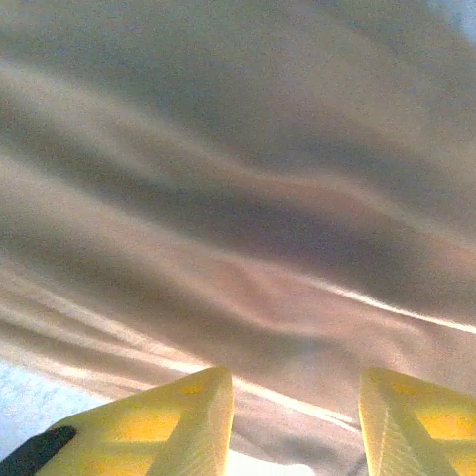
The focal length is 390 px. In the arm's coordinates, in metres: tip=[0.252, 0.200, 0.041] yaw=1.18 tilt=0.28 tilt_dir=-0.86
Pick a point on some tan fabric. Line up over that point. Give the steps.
Tan fabric: pixel (298, 193)
Spot straight below the gripper: (308, 287)
Offset right in the image ≈ -0.002 m
Offset up in the image ≈ 0.034 m
Image right, in the arm's axes = (cos(yaw), sin(yaw)) = (cos(1.18), sin(1.18)) = (0.381, 0.925)
Image up, in the arm's axes = (-sin(yaw), cos(yaw)) = (-0.925, 0.381)
Move = offset right * image right + offset up * image up = -0.002 * (0.381, 0.925) + 0.034 * (-0.925, 0.381) = (-0.032, 0.011) m
New position = tip + move = (0.252, 0.200) + (-0.032, 0.011) = (0.220, 0.211) m
Length of the move = sqrt((-0.032)^2 + 0.011^2) = 0.034 m
Lined up before the move (within 0.02 m)? 0.034 >= 0.02, so no
